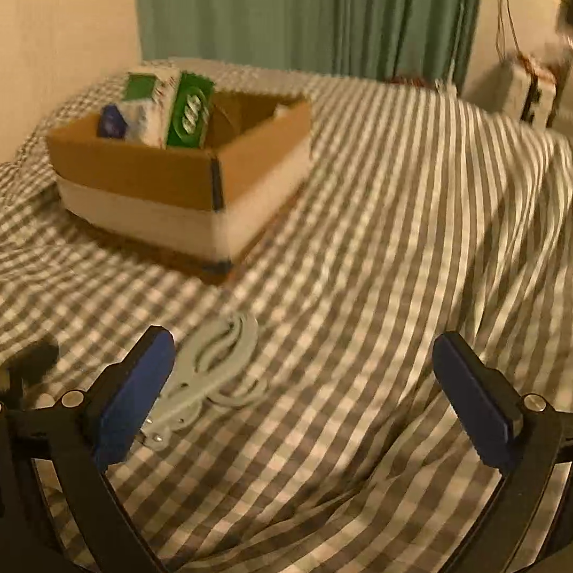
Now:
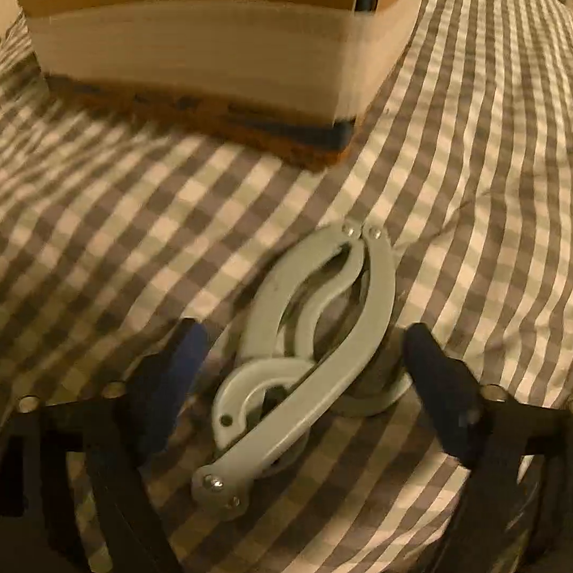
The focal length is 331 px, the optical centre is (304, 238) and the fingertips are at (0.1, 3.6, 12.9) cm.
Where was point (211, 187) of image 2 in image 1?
[164, 293]
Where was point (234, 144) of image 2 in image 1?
[176, 271]
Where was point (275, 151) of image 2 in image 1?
[197, 275]
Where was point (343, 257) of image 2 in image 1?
[230, 330]
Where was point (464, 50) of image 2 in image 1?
[348, 184]
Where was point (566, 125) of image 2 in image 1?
[422, 228]
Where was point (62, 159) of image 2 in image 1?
[83, 270]
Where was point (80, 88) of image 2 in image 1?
[93, 228]
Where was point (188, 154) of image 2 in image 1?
[152, 275]
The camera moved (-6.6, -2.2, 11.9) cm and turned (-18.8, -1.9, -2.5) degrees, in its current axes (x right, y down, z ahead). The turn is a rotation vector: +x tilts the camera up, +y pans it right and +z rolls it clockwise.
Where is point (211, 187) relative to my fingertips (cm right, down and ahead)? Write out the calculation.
In image 1: (164, 293)
Lens distortion: too large to triangulate
Depth ≈ 13.5 cm
Right of the camera ≈ -3.9 cm
Down from the camera ≈ -2.2 cm
From the fingertips = (right, down, depth) − fingertips = (-3.9, -2.2, 13.5) − (0.1, 3.6, 12.9) = (-4.0, -5.8, 0.6) cm
Between the fingers? no
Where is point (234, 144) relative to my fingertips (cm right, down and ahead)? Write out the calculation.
In image 1: (176, 271)
Lens distortion: too large to triangulate
Depth ≈ 14.2 cm
Right of the camera ≈ -3.2 cm
Down from the camera ≈ -4.2 cm
From the fingertips = (right, down, depth) − fingertips = (-3.2, -4.2, 14.2) − (0.1, 3.6, 12.9) = (-3.3, -7.8, 1.3) cm
Between the fingers? no
